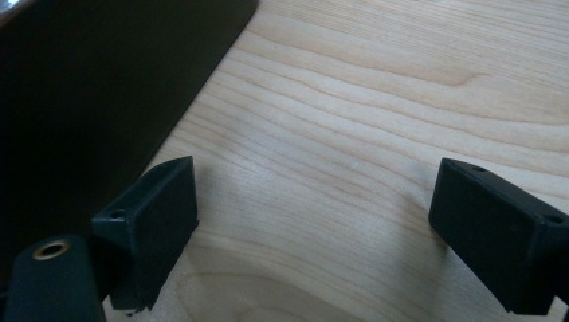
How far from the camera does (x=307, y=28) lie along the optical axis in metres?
0.15

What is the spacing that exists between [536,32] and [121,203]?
192 millimetres

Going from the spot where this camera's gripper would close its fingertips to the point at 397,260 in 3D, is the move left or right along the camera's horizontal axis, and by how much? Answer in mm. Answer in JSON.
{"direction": "right", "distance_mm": 28}

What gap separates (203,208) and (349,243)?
5.2cm

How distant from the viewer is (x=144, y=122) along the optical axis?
3.86 inches

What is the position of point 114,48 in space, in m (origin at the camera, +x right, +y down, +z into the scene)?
(-0.045, -0.030, 0.078)

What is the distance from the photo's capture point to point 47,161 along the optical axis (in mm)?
70

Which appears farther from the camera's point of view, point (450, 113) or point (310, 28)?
point (310, 28)

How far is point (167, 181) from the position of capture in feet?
0.24

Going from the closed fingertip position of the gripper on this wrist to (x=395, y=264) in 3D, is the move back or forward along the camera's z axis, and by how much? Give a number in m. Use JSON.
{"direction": "back", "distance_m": 0.019}

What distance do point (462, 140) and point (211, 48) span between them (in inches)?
4.28

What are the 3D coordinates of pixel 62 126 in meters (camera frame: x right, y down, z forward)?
(-0.054, -0.008, 0.071)

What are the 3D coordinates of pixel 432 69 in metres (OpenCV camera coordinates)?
(0.068, -0.042, 0.132)

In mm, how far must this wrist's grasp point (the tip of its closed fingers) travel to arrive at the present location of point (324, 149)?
13

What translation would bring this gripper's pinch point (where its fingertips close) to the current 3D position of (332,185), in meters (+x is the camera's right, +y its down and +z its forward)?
(0.009, 0.003, -0.006)

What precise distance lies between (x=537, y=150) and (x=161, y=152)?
146mm

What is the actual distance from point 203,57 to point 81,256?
0.09 meters

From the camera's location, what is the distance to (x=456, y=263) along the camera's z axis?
9.3cm

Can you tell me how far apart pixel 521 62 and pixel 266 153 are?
126mm

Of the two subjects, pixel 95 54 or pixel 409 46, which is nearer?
pixel 95 54

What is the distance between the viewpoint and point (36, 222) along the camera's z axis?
0.07 meters

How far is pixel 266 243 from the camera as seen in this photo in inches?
3.82

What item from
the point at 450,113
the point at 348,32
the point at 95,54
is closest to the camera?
the point at 95,54

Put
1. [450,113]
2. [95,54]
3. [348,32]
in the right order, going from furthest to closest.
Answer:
[348,32], [450,113], [95,54]

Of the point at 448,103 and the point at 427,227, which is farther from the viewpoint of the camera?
the point at 448,103

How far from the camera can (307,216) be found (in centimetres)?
10.1

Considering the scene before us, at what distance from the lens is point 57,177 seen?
7.3cm
